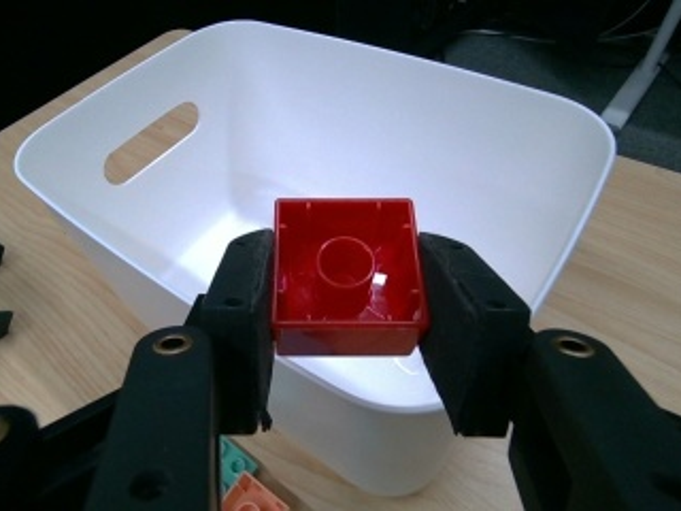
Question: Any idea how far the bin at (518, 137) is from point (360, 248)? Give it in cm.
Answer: approx 18.2 cm

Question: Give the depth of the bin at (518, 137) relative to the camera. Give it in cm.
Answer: Close to 24.8 cm.

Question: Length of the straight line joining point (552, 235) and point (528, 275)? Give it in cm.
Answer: 4.1 cm

